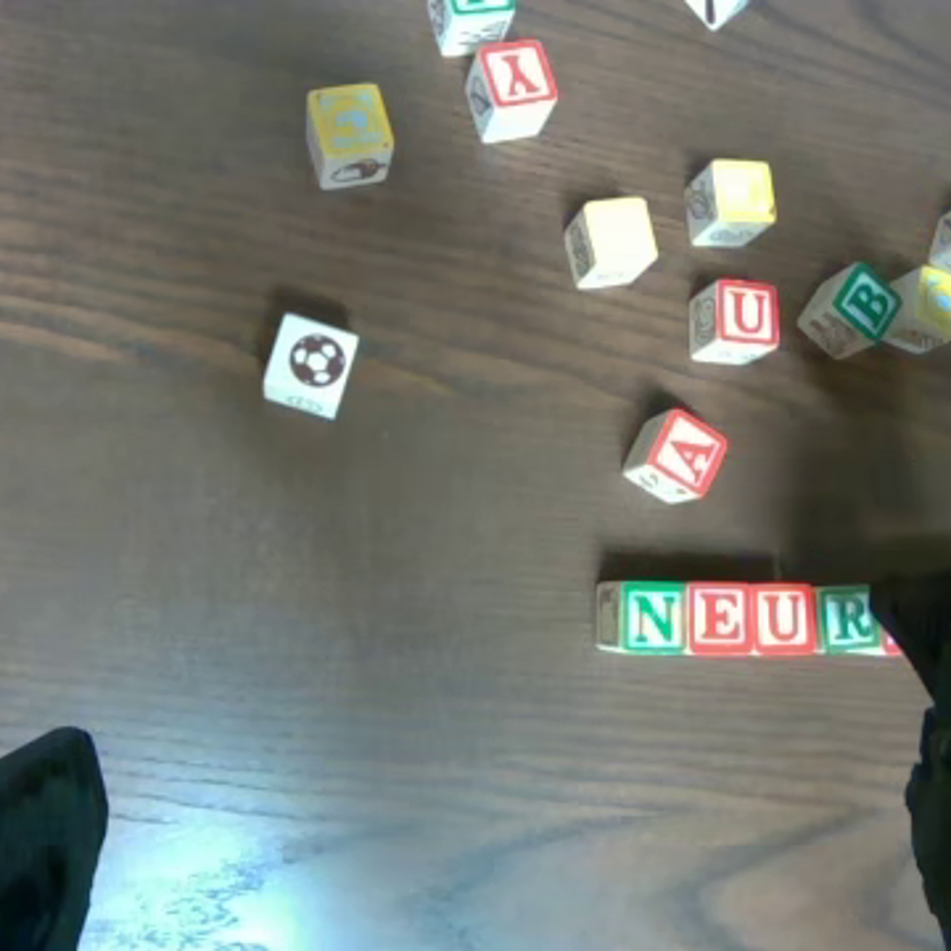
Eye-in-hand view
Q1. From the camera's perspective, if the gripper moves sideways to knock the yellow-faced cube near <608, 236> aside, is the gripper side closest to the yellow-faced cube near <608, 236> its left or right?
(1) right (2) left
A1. 1

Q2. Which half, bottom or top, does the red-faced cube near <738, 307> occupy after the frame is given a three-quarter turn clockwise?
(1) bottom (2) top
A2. 2

